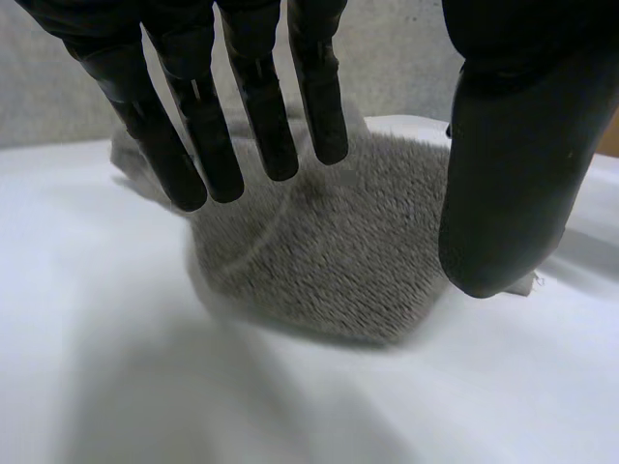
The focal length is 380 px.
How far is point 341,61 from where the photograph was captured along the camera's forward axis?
797 millimetres

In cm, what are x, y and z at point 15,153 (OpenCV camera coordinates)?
(-42.9, -12.0, 54.8)

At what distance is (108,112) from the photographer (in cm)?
61.4

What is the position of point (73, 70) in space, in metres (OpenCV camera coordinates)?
(-0.357, -0.250, 0.568)

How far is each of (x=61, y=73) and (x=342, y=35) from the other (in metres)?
0.52

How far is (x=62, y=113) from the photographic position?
1.907ft

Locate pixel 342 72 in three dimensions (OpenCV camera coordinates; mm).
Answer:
(69, -348, 810)

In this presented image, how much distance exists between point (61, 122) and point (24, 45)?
0.11 meters

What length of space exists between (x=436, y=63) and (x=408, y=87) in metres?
0.10

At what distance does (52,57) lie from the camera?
1.805ft

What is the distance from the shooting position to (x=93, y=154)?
55.0 cm

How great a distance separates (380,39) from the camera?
826mm

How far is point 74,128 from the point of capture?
0.60 m

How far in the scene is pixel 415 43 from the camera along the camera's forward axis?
34.60 inches

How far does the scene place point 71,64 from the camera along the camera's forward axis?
0.56m
